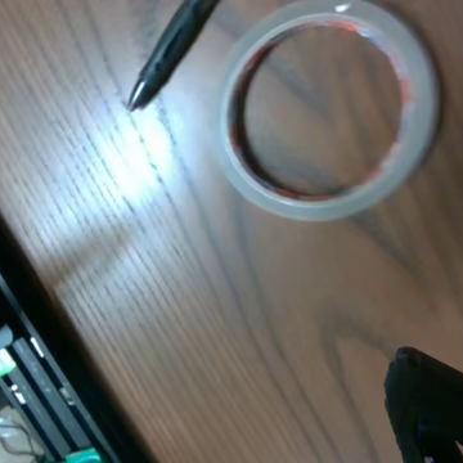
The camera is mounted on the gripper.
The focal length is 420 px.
forward distance from the gripper tips along the tool axis to the black pen: 141 mm.
